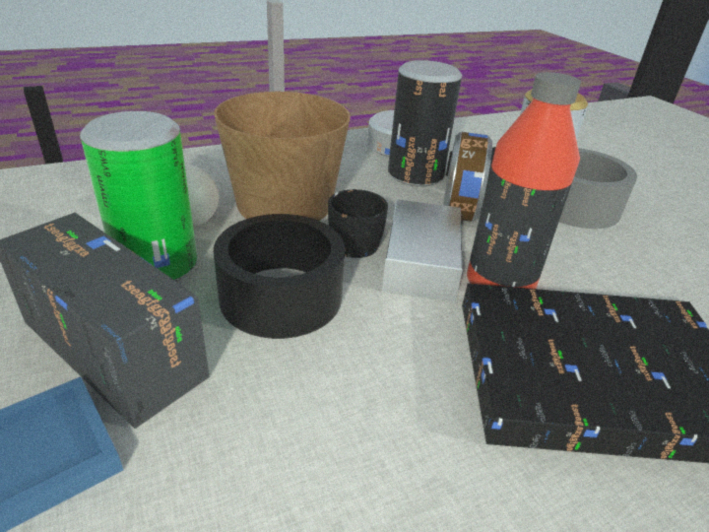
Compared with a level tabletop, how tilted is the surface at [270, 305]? 90 degrees
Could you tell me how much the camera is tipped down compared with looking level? 36 degrees
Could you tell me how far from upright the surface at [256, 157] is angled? 8 degrees
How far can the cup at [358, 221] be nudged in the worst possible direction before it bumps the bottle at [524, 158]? 7.8cm
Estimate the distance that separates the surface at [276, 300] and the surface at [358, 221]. 11.7cm
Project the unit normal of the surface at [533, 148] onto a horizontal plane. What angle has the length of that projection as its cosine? 27 degrees
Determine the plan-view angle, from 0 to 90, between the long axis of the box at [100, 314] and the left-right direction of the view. 39 degrees
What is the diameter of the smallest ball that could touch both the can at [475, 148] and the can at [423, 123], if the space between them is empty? 2.0cm
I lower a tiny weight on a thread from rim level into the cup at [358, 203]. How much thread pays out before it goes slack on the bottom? 3.6cm
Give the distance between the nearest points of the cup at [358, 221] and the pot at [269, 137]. 2.0cm
